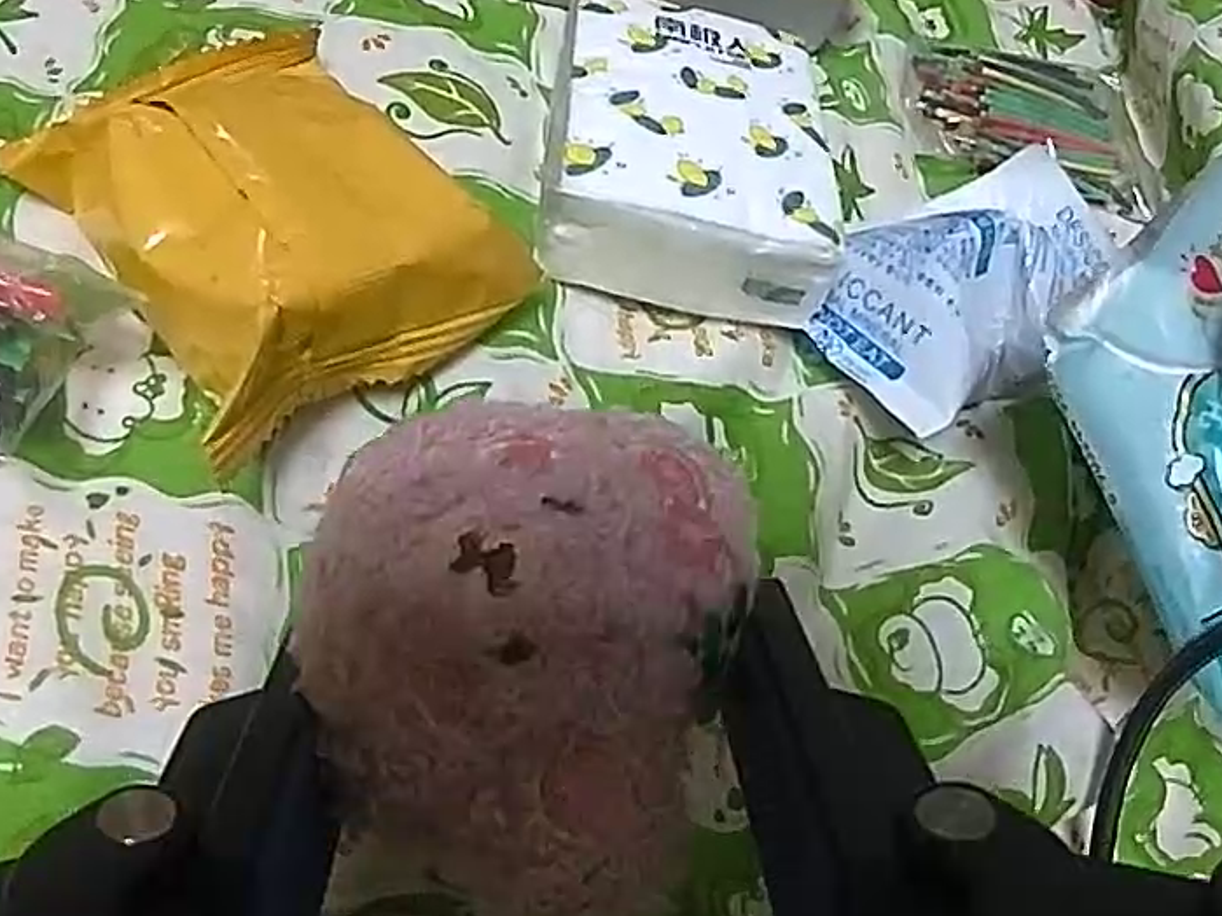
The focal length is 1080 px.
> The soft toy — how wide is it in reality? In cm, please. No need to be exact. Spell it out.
four centimetres
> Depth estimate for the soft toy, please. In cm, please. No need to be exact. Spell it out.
nine centimetres
